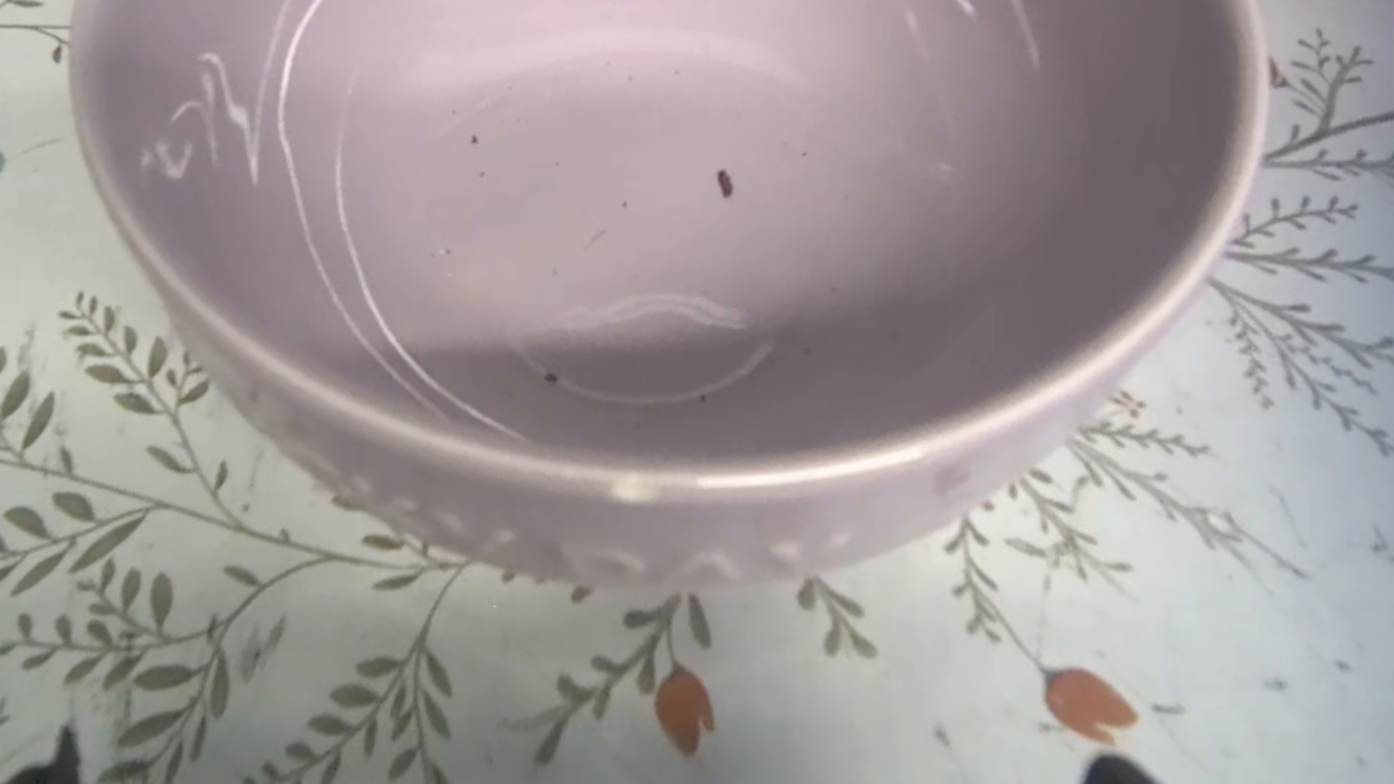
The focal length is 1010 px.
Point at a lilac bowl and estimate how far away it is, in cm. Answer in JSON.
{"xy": [670, 92], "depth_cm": 20.8}
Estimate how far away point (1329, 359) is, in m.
0.174
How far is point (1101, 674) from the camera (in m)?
0.144
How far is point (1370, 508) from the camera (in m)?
0.158
